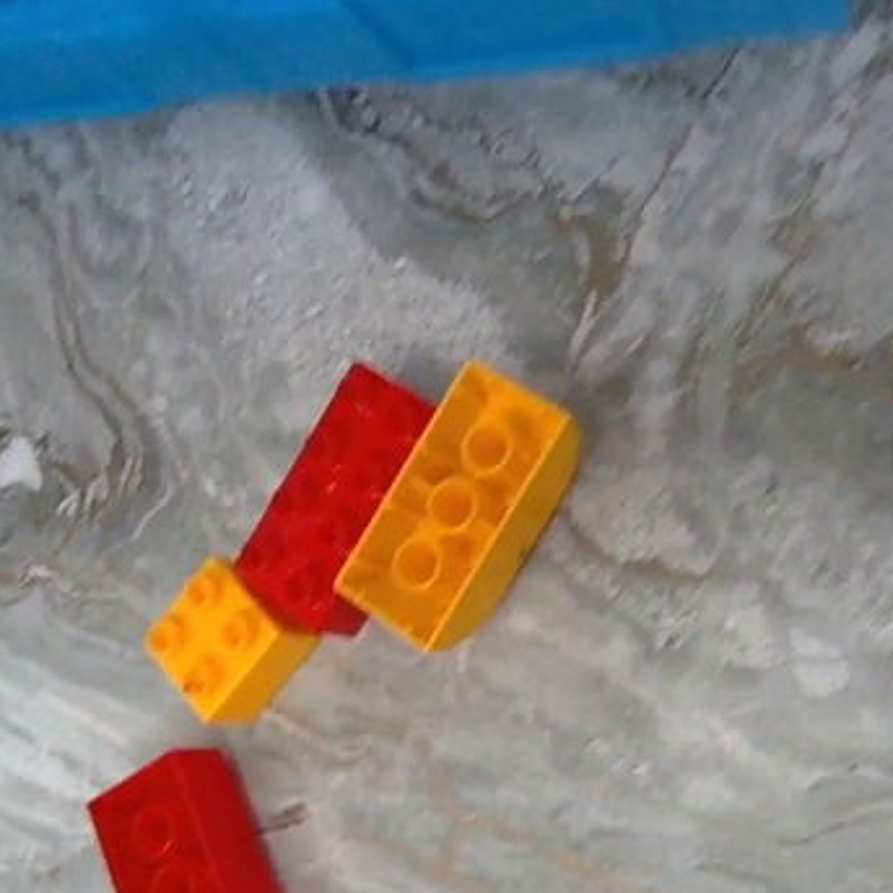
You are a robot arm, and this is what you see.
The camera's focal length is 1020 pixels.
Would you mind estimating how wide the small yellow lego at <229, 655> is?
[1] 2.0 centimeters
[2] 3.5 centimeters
2

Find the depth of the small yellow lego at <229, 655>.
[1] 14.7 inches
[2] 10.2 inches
2

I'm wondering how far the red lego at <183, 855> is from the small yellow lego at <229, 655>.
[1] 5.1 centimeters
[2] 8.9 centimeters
1

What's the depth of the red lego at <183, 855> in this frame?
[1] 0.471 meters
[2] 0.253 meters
2

